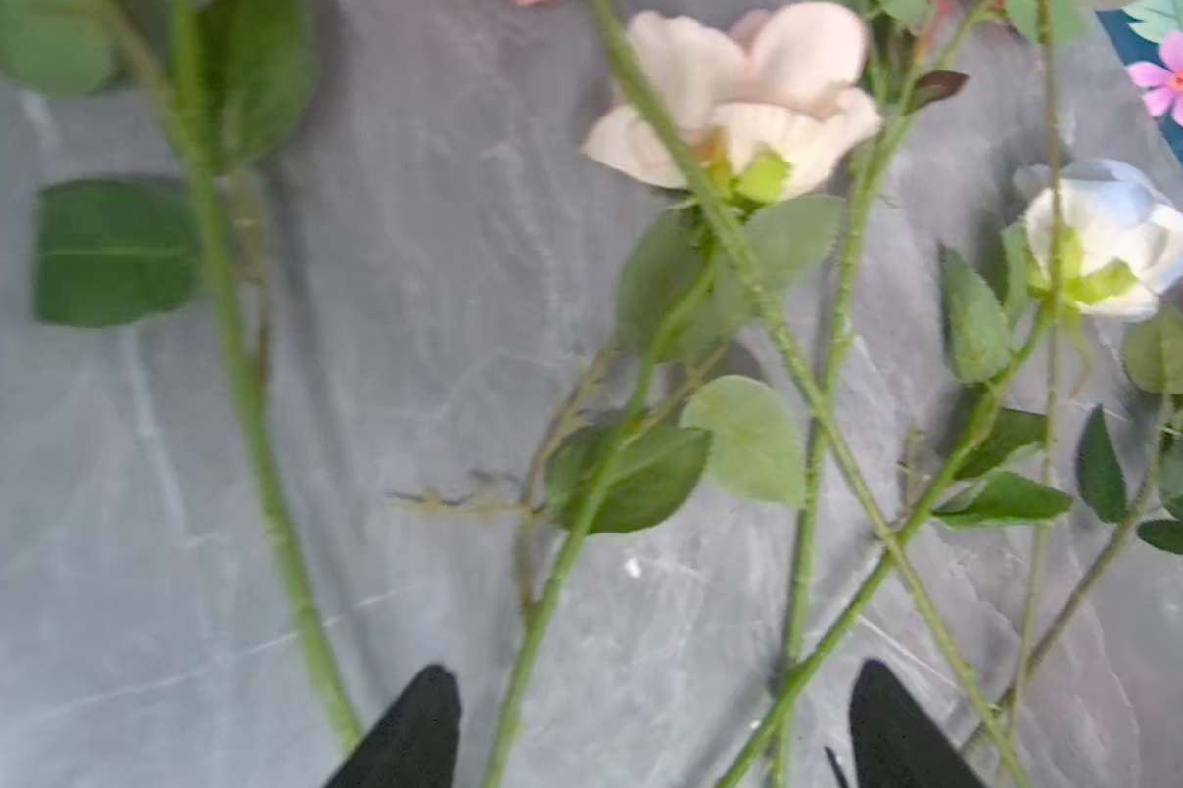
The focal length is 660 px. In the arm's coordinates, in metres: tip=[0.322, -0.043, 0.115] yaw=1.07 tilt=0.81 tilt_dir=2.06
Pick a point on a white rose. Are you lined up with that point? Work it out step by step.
White rose: at (1112, 240)
Where the gripper would land if lowered vertically: (482, 578)
Gap right in the picture ≈ 0.244 m
Gap up in the picture ≈ 0.115 m
Picture right, in the arm's axes = (cos(yaw), sin(yaw)) = (cos(1.07), sin(1.07)) = (0.480, 0.877)
Picture up, in the arm's axes = (-sin(yaw), cos(yaw)) = (-0.877, 0.480)
Move = gap right · picture right + gap up · picture up = 0.244 · (0.480, 0.877) + 0.115 · (-0.877, 0.480) = (0.016, 0.269) m
Target = tip + move = (0.322, -0.043) + (0.016, 0.269) = (0.338, 0.226) m
Distance to move = √(0.016² + 0.269²) = 0.269 m
Lined up (within 0.02 m)? 0.269 ≥ 0.02, so no
